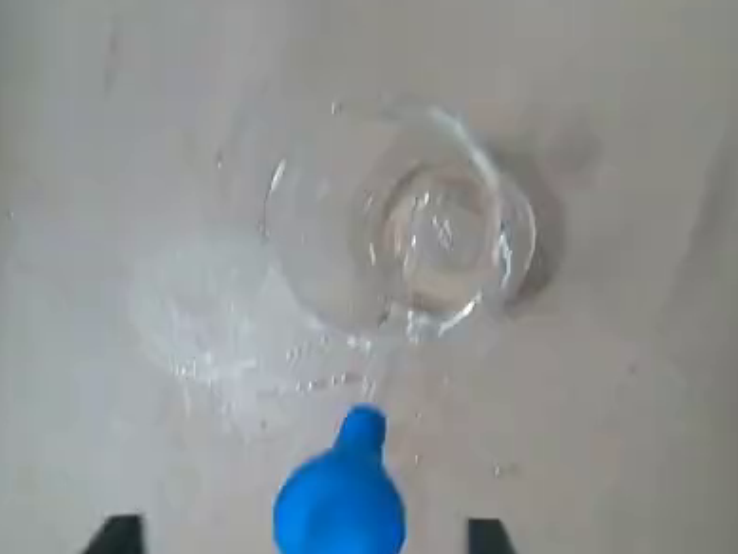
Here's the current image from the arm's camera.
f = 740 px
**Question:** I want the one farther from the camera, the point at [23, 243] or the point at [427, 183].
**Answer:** The point at [23, 243].

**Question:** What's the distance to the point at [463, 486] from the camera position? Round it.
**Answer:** 38 centimetres.

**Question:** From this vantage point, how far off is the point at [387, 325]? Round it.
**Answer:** 39 centimetres.

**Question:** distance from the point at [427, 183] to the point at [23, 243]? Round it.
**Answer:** 27 centimetres.

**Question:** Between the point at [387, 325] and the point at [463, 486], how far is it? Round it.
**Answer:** 9 centimetres.

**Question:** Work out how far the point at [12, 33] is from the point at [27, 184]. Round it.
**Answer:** 10 centimetres.

